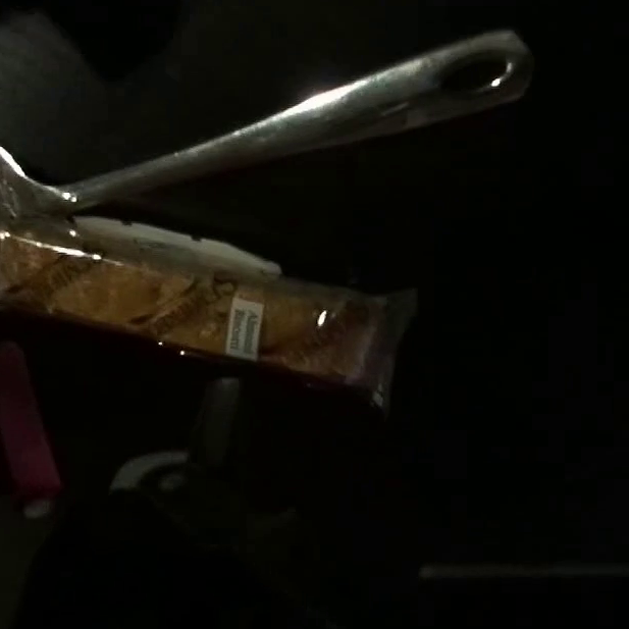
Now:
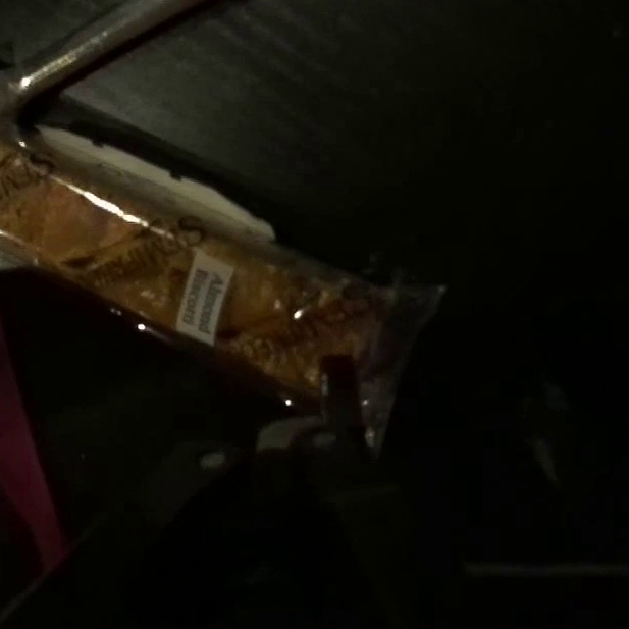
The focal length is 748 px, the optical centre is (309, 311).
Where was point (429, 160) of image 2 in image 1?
[392, 286]
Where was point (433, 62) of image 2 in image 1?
[400, 226]
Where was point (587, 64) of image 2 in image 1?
[501, 243]
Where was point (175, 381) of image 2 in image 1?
[182, 413]
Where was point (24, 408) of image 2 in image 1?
[42, 426]
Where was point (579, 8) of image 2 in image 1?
[499, 209]
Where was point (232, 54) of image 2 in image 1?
[249, 198]
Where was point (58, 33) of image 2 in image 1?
[98, 159]
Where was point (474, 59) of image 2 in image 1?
[428, 228]
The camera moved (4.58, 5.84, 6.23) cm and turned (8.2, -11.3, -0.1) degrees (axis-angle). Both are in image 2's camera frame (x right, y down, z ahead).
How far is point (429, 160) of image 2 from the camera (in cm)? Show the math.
Same point in image 1: (392, 286)
Lens distortion: small
Corrected for the turn = (392, 286) rotated by (-8.2, 11.3, 0.1) degrees = (548, 395)
Disparity in y = 395 - 160 = 235 px
Pixels from centre = 395 - 311 = 84 px
Depth = (focal length * move down - pixels from centre * move ahead) / disparity = (748 * 5.84 - 84 * 6.23) / 235 = (4368.32 - 523.32) / 235 = 3845 / 235 = 16.4 cm
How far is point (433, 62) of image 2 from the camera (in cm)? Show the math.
Same point in image 1: (400, 226)
Lens distortion: small
Corrected for the turn = (400, 226) rotated by (-8.2, 11.3, 0.1) degrees = (555, 333)
Disparity in y = 333 - 62 = 271 px
Pixels from centre = 333 - 311 = 22 px
Depth = (focal length * move down - pixels from centre * move ahead) / disparity = (748 * 5.84 - 22 * 6.23) / 271 = (4368.32 - 137.06) / 271 = 4231.26 / 271 = 15.6 cm
